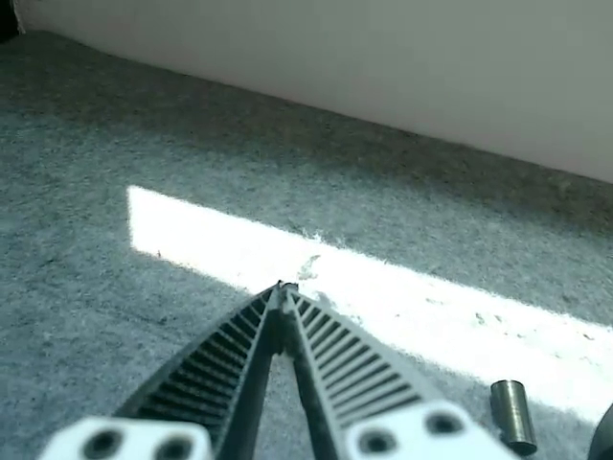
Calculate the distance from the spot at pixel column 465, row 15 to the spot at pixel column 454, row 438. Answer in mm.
387 millimeters
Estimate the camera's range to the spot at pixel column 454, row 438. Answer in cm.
7.2 centimeters
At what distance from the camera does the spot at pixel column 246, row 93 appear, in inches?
18.3 inches
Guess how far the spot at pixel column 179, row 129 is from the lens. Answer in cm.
40.1 centimeters
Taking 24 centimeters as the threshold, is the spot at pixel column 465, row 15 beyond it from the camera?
Yes
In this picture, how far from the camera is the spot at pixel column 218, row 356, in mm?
101 millimeters
